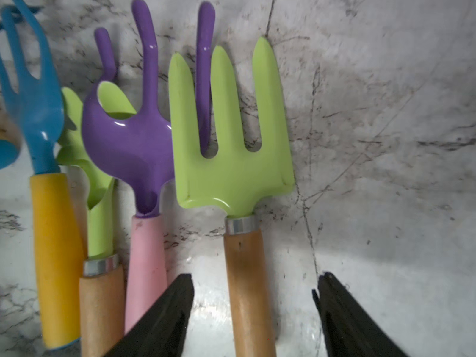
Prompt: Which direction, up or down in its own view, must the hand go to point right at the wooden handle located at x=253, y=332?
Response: down

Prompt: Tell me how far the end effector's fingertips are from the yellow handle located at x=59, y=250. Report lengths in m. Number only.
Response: 0.128

